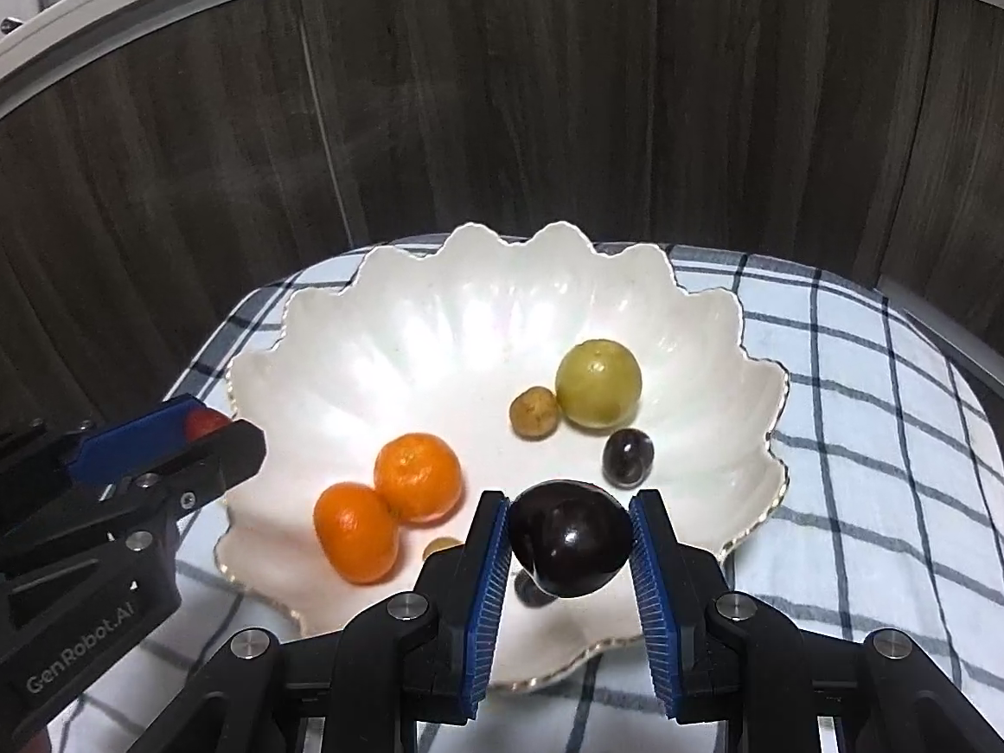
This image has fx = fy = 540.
Estimate the real-world distance between the yellow-green round fruit located at <597, 376> and the white scalloped bowl located at <433, 341>. Answer in millimetres. Roughly is fine. Return JSON. -> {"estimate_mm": 122}
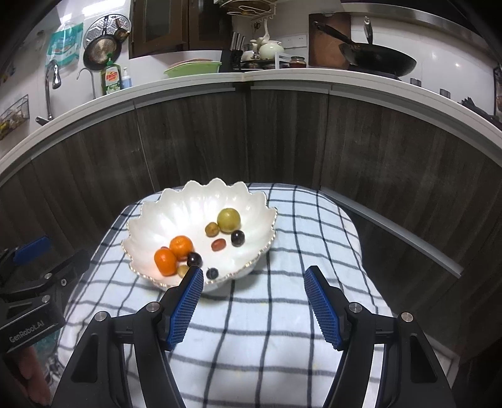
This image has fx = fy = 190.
Estimate the real-world distance between the checked cloth located at <253, 347> and the yellow-green fruit located at <229, 218>. Answer in millimetres. Roughly is fine. Return JSON. -> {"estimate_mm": 230}
